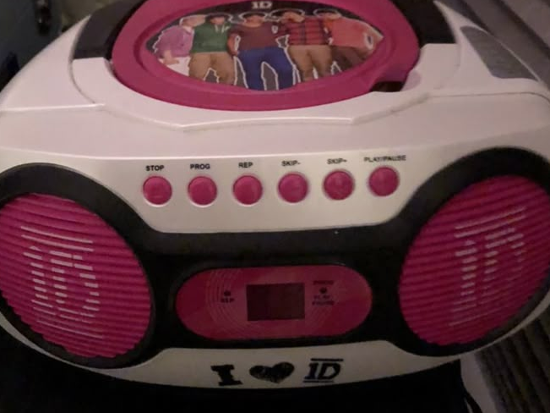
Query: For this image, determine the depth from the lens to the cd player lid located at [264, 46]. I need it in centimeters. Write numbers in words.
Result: fifty-two centimetres
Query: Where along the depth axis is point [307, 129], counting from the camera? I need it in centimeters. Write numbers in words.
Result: forty-six centimetres
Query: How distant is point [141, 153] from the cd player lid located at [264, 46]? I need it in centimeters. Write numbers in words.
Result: ten centimetres
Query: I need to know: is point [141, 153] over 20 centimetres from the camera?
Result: yes
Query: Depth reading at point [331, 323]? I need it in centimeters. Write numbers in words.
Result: forty-seven centimetres
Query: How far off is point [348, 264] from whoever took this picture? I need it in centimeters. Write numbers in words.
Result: forty-five centimetres
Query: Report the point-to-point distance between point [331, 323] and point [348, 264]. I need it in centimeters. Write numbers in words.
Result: three centimetres
